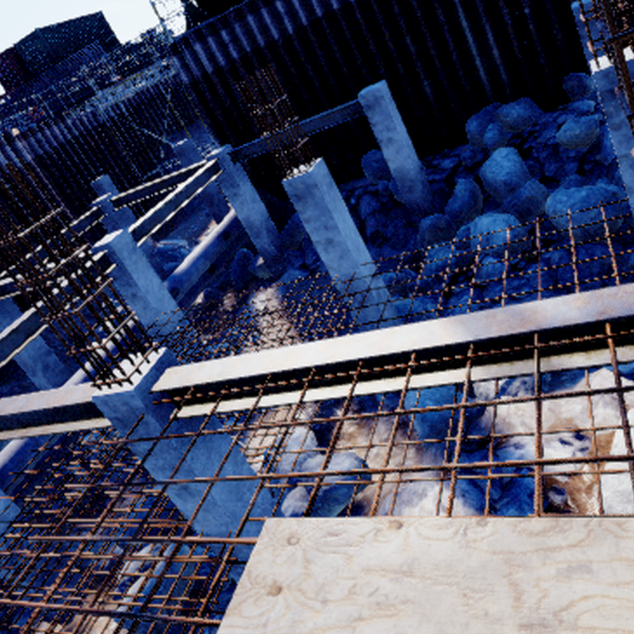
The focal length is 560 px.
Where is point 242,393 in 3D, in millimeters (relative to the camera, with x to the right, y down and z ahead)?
(-682, 661, 5342)

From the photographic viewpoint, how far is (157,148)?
32406 mm

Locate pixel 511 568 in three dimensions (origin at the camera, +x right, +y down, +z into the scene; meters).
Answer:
(0.83, 1.05, 2.54)

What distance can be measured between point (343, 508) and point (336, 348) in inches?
229

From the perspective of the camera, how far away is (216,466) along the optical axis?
6.18 m

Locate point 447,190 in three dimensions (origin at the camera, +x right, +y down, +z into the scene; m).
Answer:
(3.47, -3.41, 14.29)

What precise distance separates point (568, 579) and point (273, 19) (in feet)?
51.7

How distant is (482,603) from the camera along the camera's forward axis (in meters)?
2.50

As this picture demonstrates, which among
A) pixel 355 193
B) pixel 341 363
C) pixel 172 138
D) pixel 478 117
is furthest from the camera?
pixel 172 138

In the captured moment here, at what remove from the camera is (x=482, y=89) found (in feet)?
46.6

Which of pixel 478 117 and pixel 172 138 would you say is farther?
pixel 172 138

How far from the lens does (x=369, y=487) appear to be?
9880 millimetres

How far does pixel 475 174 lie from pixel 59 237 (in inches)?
451

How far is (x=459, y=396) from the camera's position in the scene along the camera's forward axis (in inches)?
360

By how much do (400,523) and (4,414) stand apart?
5.54 metres

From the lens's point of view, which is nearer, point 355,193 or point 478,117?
point 478,117

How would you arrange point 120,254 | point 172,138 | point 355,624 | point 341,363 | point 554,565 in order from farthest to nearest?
point 172,138 → point 120,254 → point 341,363 → point 355,624 → point 554,565

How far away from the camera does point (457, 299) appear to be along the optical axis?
11.7 m

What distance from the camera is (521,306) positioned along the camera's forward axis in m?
3.94

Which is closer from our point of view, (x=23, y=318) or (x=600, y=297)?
(x=600, y=297)

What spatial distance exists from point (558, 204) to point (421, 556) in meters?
9.12

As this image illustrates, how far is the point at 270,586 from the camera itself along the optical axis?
3.08m

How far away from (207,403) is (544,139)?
437 inches
